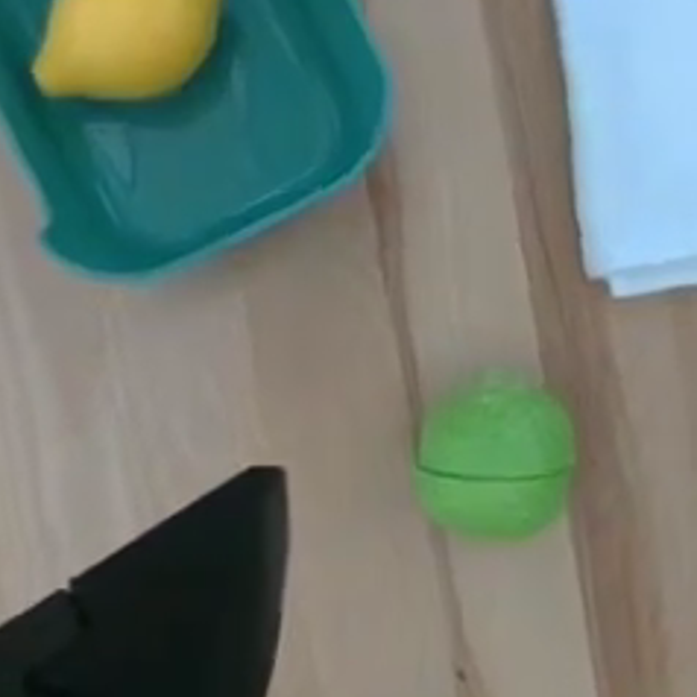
Measured across, the green fruit at (496,455) comes to 4.5 centimetres.
The teal tub sits 30.3 centimetres from the camera.
